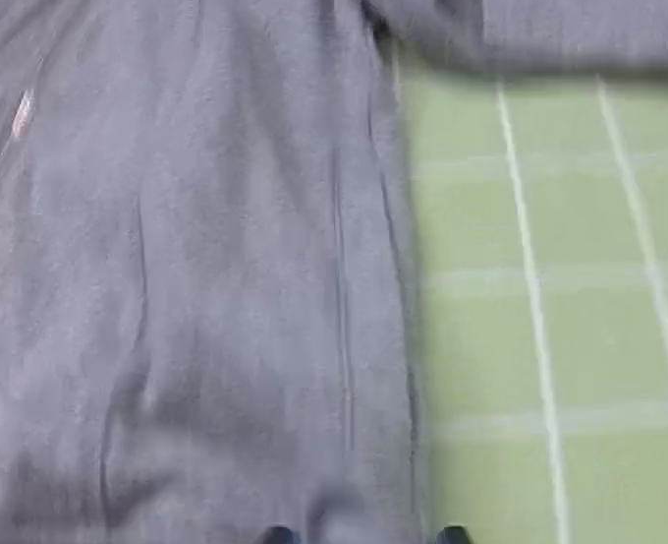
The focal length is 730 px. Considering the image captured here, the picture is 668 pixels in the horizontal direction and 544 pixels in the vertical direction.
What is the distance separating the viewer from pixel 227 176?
0.766ft

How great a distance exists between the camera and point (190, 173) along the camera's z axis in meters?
0.239

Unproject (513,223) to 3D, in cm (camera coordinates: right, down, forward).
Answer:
(5.4, -1.5, 22.0)

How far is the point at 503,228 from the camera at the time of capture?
0.722 ft

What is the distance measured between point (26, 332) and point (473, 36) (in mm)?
189

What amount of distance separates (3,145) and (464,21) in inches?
7.46

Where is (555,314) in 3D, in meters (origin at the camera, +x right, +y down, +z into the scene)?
(0.062, 0.011, 0.199)

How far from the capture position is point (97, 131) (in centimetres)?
26.7

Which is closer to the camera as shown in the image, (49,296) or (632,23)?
(49,296)

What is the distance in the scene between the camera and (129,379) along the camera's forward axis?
0.615ft

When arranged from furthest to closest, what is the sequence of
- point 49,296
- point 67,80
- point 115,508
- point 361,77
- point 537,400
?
1. point 67,80
2. point 361,77
3. point 49,296
4. point 537,400
5. point 115,508

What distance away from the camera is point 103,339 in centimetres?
20.0

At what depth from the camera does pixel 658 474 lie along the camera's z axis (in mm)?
166

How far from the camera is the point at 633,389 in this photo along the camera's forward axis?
182mm

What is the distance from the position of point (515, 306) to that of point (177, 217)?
0.106 meters

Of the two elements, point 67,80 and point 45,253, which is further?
point 67,80

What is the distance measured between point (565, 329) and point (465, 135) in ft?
0.270

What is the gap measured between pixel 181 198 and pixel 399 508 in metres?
0.129

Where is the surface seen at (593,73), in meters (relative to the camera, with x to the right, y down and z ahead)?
(0.096, -0.077, 0.258)

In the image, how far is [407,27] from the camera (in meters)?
0.273

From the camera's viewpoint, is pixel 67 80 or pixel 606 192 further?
pixel 67 80

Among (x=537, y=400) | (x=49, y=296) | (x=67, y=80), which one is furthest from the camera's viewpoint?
(x=67, y=80)

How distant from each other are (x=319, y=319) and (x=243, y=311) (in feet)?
0.070
